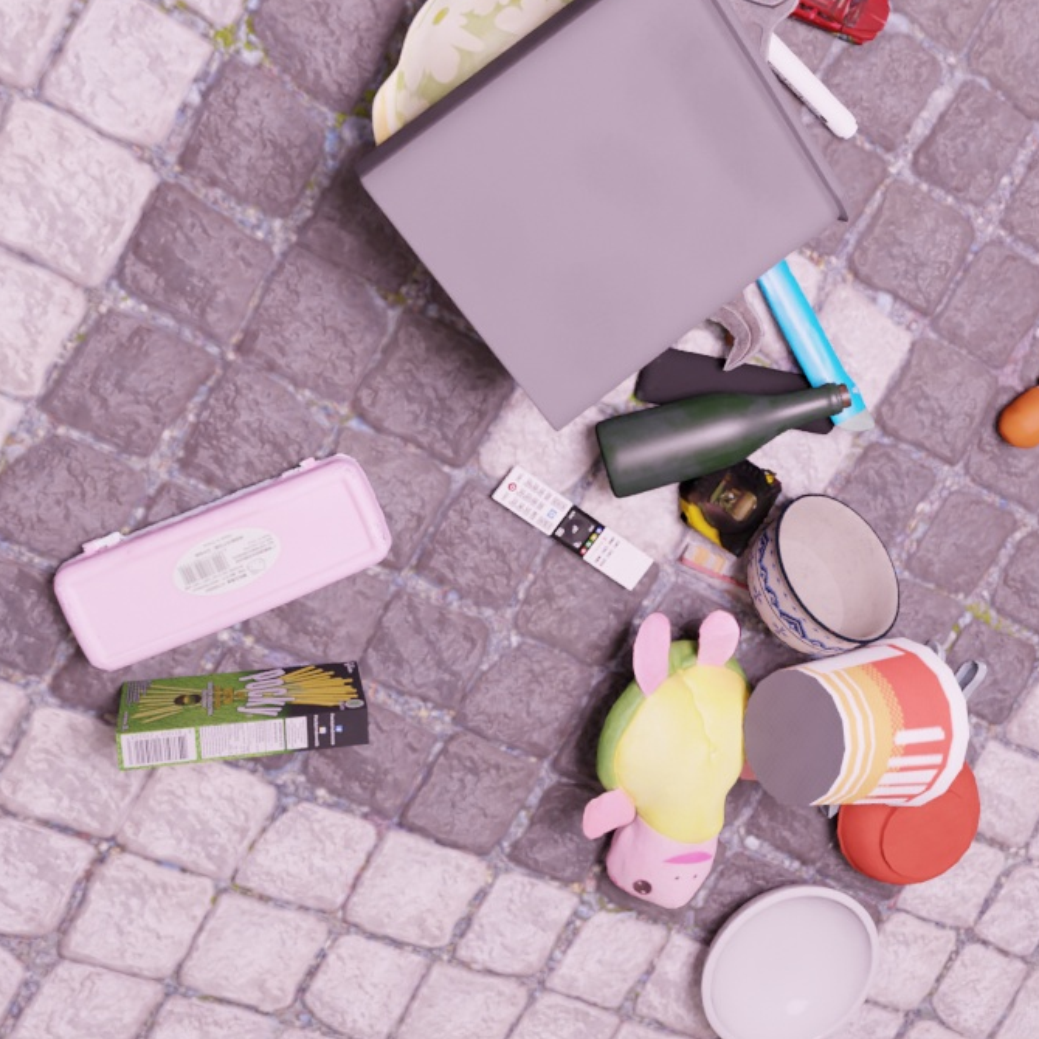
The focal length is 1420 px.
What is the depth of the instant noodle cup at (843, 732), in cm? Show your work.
Endpoints: (743, 721), (970, 721)
Actual size ≈ 16.2 cm
Size in the image = 970 - 743 = 227 px
Distance from the camera = focal length × actual size / size in the image = 1420 × 16.2 / 227 = 101.3 cm
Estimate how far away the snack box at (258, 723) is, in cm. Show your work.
Endpoints: (115, 727), (367, 702)
Actual size ≈ 16.2 cm
Size in the image = √((367 - 115)² + (727 - 702)²) = 253 px
Distance from the camera = focal length × actual size / size in the image = 1420 × 16.2 / 253 = 90.9 cm
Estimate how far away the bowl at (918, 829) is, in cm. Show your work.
Endpoints: (839, 850), (980, 803)
Actual size ≈ 11.7 cm
Size in the image = √((980 - 839)² + (850 - 803)²) = 149 px
Distance from the camera = focal length × actual size / size in the image = 1420 × 11.7 / 149 = 111.5 cm
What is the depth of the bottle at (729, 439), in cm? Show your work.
Endpoints: (601, 461), (852, 397)
Actual size ≈ 17.6 cm
Size in the image = √((852 - 601)² + (461 - 397)²) = 259 px
Distance from the camera = focal length × actual size / size in the image = 1420 × 17.6 / 259 = 96.5 cm
